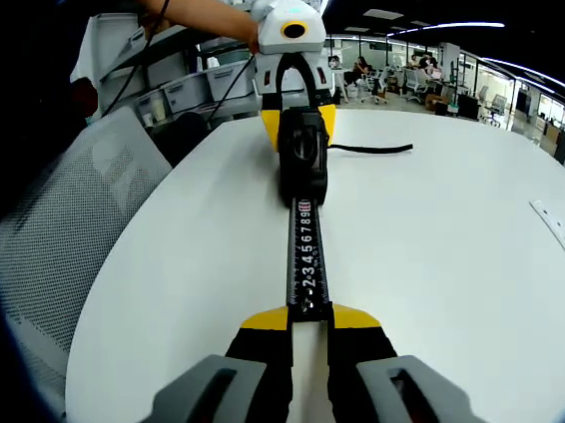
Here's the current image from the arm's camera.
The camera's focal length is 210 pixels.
To pick up the tape measure located at (307, 295), how wide is it across?

2.5 cm

